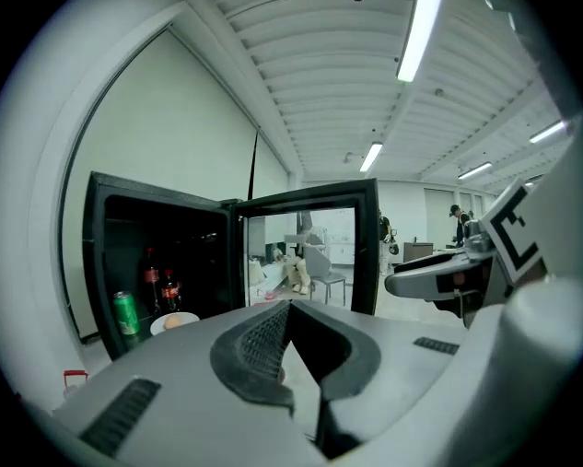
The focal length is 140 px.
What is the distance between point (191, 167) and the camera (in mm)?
965

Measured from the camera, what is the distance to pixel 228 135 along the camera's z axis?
4.476 feet

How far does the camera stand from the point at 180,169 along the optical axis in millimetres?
872

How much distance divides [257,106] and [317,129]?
4.660ft

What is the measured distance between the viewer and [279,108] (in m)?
1.898

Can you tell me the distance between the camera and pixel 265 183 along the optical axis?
2405mm

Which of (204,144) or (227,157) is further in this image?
(227,157)

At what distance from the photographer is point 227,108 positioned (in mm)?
1242

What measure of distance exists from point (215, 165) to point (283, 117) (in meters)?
1.823

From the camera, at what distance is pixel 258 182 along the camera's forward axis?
84.21 inches

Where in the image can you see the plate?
[189,317]

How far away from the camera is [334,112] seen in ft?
6.420

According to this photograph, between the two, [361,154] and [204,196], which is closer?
[204,196]

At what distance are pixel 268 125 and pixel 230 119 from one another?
818mm

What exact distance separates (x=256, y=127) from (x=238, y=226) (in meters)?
2.296

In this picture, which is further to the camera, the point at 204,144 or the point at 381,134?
the point at 381,134

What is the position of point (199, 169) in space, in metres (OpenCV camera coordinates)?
(-0.833, -0.583, 1.054)

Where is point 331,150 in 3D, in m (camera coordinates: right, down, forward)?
(1.034, -2.163, 3.229)
